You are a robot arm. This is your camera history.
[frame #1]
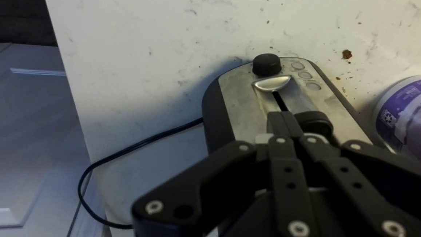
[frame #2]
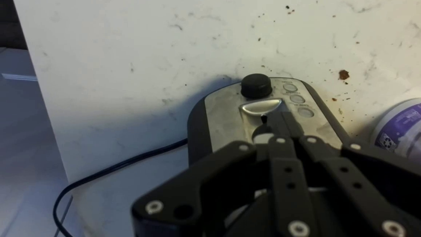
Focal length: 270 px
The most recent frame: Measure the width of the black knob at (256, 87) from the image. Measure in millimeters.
I'd estimate 27 millimeters.

